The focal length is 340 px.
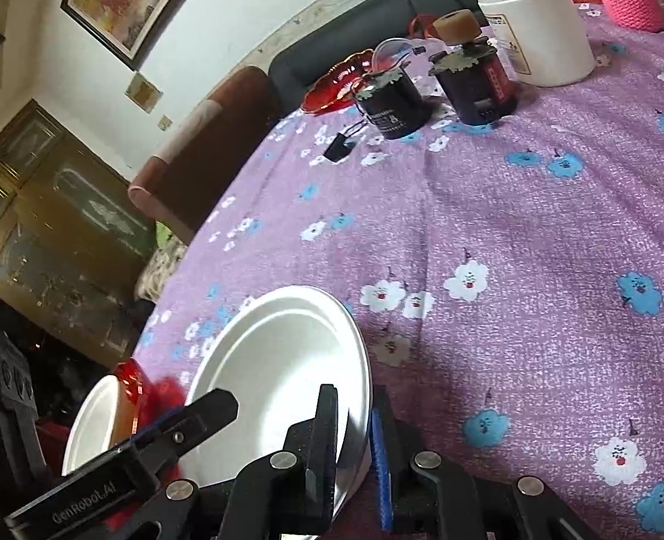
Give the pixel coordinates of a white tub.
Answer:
(532,21)

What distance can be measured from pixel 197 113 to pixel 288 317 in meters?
1.606

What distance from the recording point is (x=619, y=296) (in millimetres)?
106

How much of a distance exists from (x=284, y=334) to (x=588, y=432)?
14.4 cm

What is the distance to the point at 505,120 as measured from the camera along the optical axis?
0.221m

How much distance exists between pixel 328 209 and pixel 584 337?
23.7 cm

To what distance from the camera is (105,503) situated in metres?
0.081

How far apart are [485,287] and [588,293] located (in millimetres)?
53

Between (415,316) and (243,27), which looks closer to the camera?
(415,316)

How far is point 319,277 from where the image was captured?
251mm

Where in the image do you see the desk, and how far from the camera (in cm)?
(569, 235), 13.8 cm

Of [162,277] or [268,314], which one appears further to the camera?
[162,277]

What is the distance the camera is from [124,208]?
289.7cm

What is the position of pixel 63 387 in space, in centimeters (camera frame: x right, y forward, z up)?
(-315.7, 281.2, -124.7)

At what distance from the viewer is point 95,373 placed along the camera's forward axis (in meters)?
3.093

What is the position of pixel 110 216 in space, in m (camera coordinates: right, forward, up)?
(-2.177, 2.775, 0.585)

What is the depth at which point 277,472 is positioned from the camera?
6.9cm

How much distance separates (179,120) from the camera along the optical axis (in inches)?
86.28

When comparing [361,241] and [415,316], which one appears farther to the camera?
[361,241]
